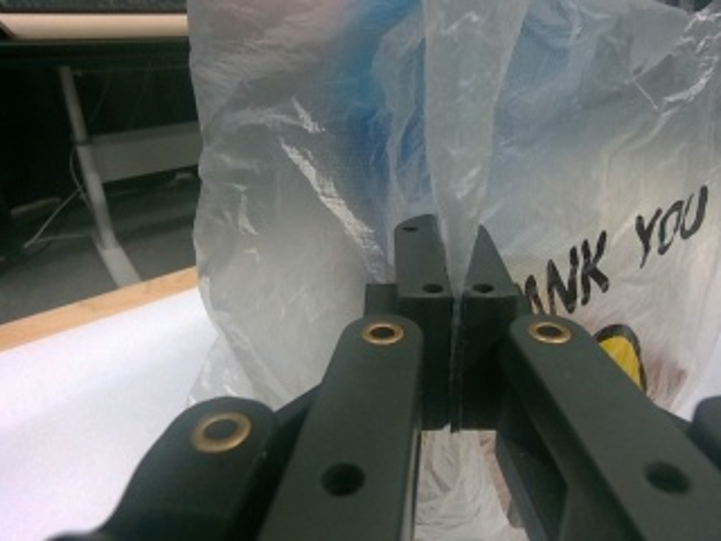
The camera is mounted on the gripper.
estimated depth of the spot at 629,431 (centimeters) = 5.4
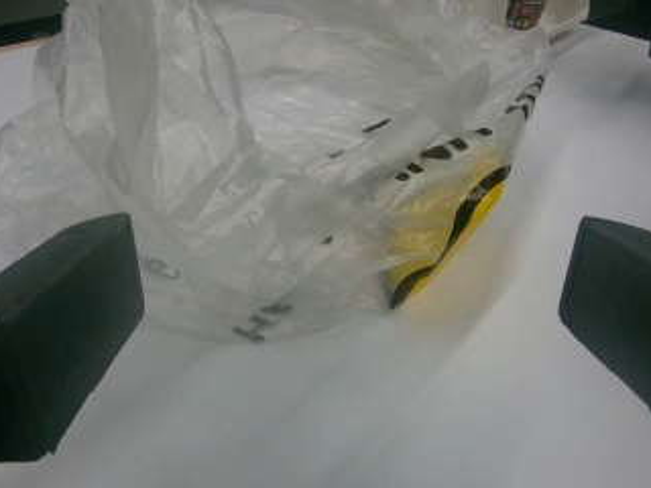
estimated depth of the spot at 590,78 (centimeters) = 44.7
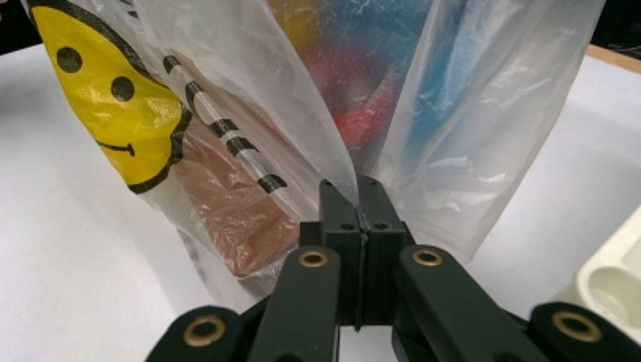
estimated depth of the spot at 97,281 (centimeters) = 18.8
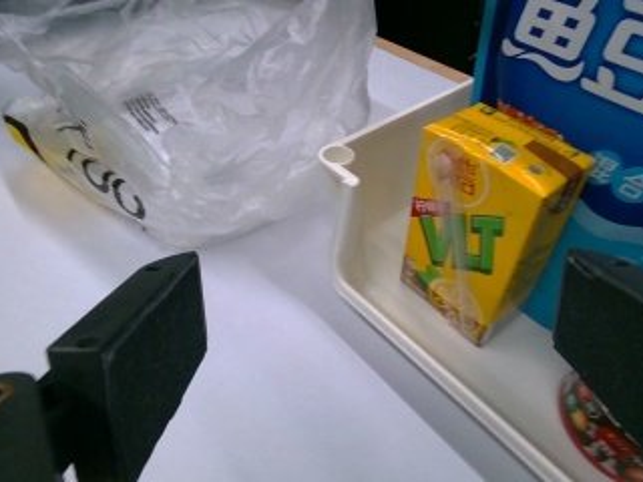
estimated depth of the spot at 230,278 (centimeters) = 27.9
